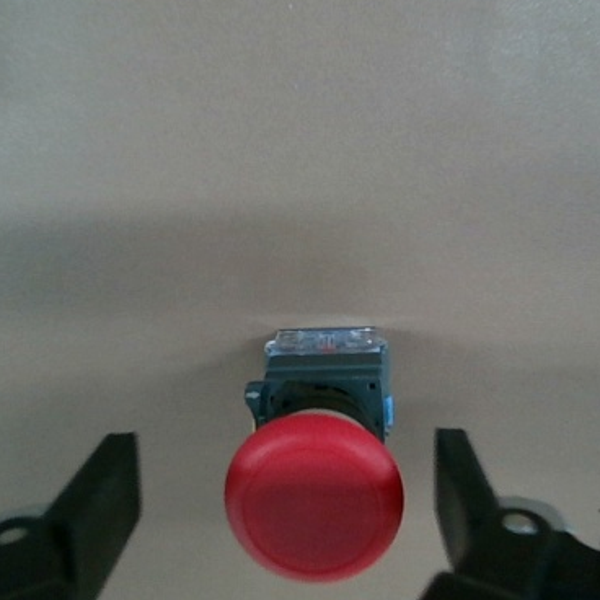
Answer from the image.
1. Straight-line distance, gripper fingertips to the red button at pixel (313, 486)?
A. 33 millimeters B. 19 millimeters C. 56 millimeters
A
